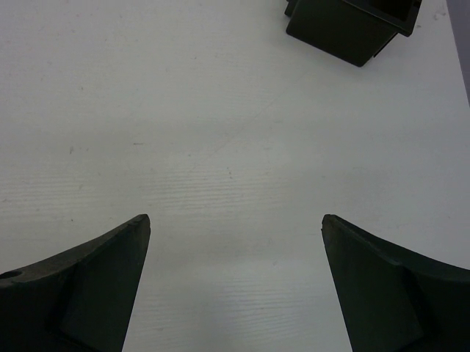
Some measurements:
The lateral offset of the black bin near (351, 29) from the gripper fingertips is 117 millimeters right.
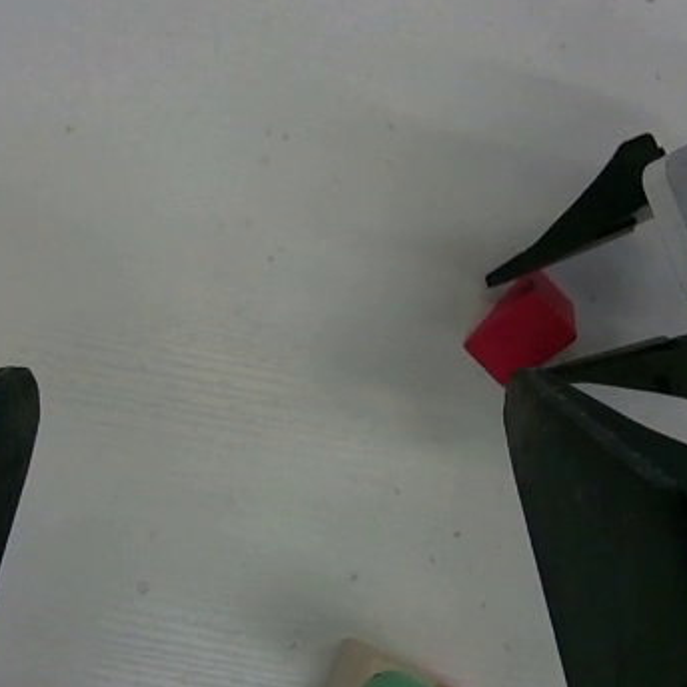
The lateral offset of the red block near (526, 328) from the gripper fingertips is 106 millimeters right.
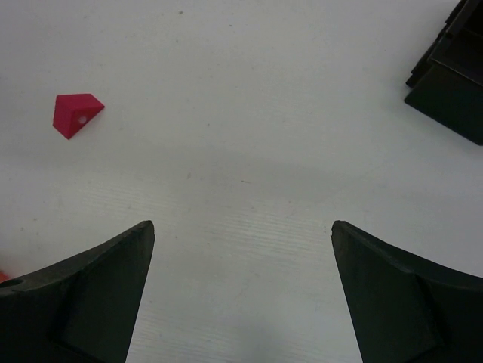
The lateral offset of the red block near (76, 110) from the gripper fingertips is 186 millimeters left.
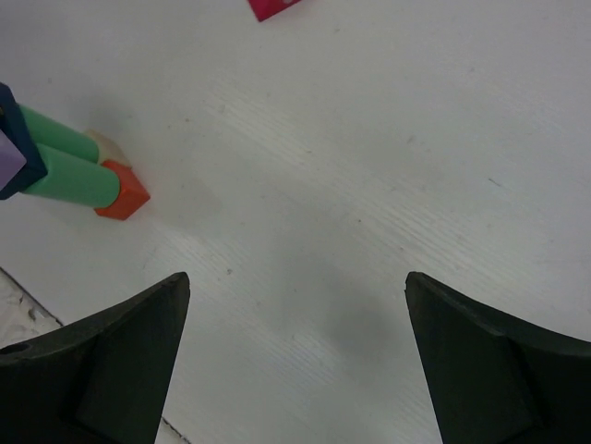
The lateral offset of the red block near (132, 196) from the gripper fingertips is 122 millimeters left.
